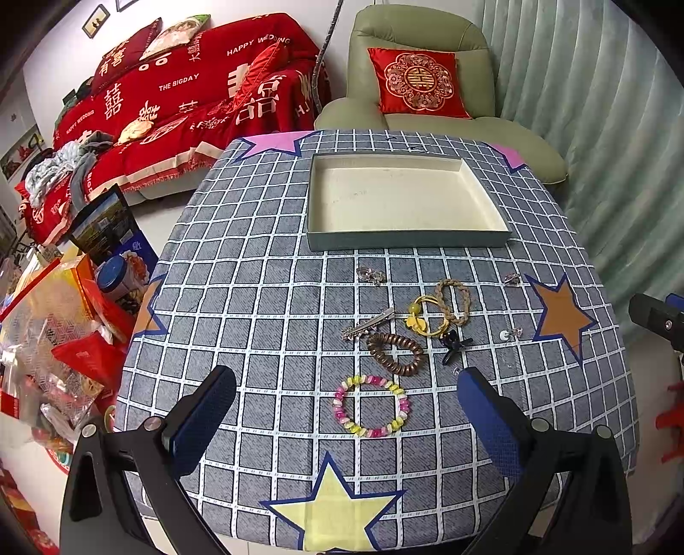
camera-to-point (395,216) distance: 385 millimeters.
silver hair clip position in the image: (368,325)
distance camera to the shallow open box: 405 millimeters.
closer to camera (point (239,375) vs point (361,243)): Point (239,375).
